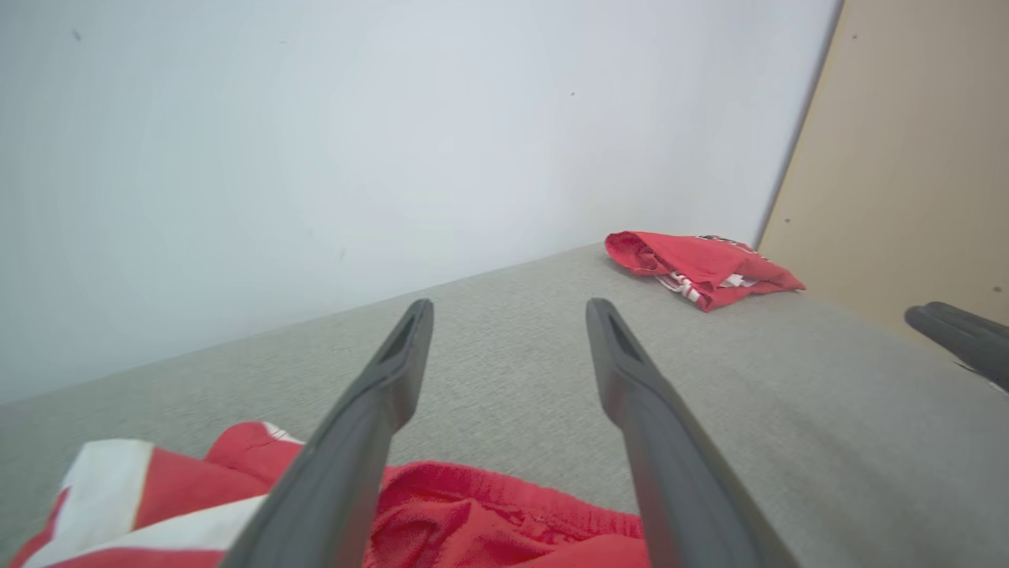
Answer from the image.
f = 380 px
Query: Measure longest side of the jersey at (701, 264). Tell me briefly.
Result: About 21 cm.
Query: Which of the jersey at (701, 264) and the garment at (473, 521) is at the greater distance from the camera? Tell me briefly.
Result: The jersey is further.
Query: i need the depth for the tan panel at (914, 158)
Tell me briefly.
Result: 83 cm or so.
